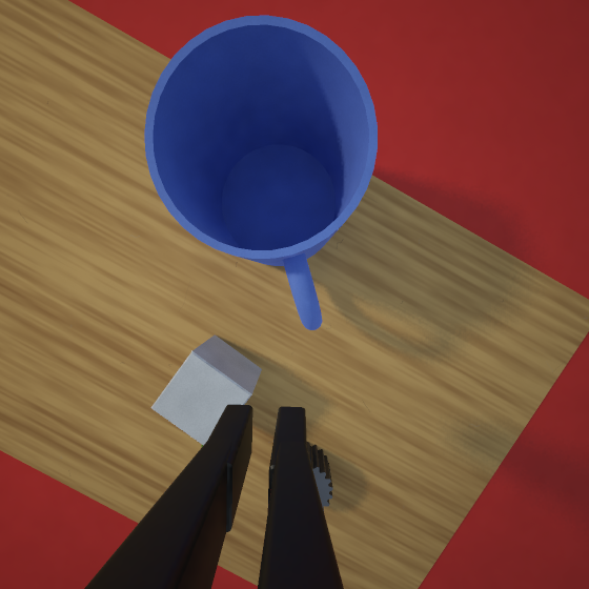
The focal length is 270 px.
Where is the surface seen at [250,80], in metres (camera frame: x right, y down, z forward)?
(-0.019, -0.093, 0.115)

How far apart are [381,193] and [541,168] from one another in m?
0.107

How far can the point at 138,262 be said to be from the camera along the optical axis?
18.6 centimetres

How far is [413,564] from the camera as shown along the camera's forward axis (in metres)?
0.200

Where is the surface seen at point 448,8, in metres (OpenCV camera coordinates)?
(0.099, -0.184, 0.171)

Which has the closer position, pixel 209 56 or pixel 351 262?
pixel 209 56

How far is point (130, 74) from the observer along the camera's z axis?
17.6cm

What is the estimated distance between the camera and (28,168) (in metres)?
0.182

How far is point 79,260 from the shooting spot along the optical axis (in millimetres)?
186

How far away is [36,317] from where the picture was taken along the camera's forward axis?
19.0 centimetres

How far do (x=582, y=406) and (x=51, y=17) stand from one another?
17.65 inches

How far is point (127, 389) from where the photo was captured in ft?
0.633

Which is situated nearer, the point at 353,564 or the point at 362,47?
the point at 362,47

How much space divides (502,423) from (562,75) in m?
0.237

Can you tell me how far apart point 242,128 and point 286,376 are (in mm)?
157

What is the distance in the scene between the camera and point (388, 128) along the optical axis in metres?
0.177

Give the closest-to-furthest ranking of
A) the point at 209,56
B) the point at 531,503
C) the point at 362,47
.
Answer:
the point at 209,56
the point at 362,47
the point at 531,503
